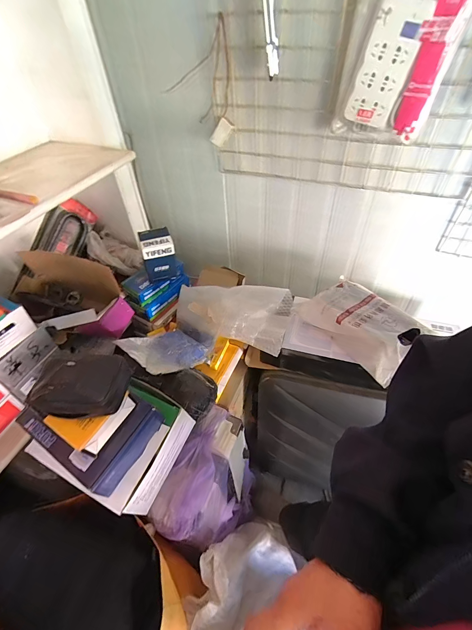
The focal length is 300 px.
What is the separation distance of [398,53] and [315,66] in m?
0.162

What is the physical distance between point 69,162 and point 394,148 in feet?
2.259

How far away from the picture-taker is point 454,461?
25.8 cm

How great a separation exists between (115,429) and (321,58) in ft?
2.386

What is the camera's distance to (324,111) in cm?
60.2

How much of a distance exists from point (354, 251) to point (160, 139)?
609 millimetres

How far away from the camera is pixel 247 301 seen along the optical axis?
30.83 inches

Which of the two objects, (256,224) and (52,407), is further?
(256,224)

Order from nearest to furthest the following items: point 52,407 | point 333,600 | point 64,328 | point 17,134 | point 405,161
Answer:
point 333,600
point 52,407
point 405,161
point 64,328
point 17,134

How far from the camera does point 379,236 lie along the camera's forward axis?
2.589 feet

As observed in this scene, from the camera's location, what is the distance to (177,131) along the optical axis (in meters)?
0.780

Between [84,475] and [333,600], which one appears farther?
[84,475]

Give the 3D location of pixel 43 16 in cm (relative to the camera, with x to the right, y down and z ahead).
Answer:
(-36.6, -56.8, 57.8)

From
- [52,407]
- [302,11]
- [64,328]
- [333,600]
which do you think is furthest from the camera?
[64,328]

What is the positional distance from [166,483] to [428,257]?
806mm

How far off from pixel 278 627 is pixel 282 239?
0.846 m

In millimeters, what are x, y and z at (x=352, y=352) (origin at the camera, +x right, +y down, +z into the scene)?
(270, 87, 701)

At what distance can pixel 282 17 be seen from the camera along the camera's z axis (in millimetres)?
515

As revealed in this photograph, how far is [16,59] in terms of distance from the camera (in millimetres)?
656

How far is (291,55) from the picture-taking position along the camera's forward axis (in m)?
0.570

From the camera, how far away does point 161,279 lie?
819 millimetres

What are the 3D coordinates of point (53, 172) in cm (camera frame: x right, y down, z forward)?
(-39.3, -30.7, 65.4)

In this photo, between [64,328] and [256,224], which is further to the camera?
[256,224]
